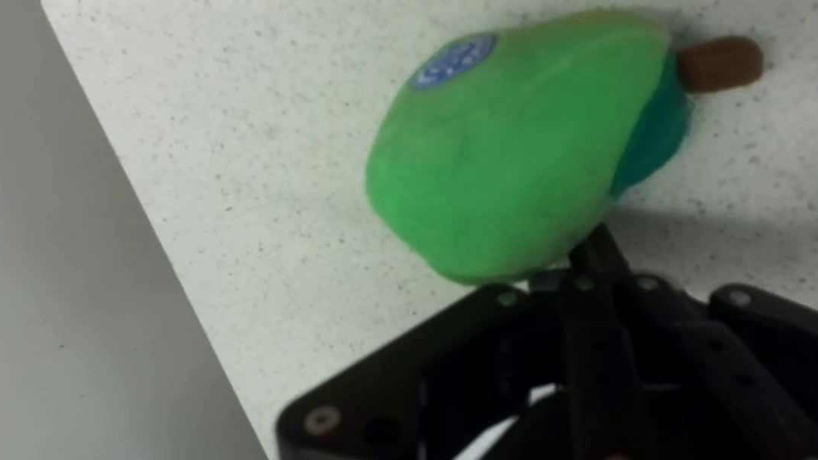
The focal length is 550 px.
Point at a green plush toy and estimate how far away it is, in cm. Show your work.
Location: (534, 122)
Edge pixels: (405, 241), (647, 19)
Apparent size = √((647 - 405)² + (241 - 19)²) = 328 px
Real size ≈ 8.1 cm
Depth = focal length · real size / apparent size = 550 · 8.1 / 328 = 13.6 cm
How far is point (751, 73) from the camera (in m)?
0.135
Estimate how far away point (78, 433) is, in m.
0.323
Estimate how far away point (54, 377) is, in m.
0.306
